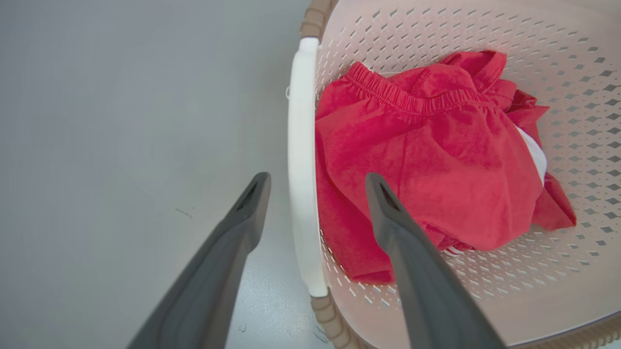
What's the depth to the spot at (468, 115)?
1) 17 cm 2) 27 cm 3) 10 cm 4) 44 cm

1

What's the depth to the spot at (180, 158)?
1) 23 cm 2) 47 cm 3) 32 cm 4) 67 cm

1

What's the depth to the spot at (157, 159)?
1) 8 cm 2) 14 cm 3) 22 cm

3

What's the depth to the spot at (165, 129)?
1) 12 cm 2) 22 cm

2

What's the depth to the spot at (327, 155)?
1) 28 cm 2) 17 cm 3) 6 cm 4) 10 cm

2

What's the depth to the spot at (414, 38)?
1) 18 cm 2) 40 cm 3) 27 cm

1

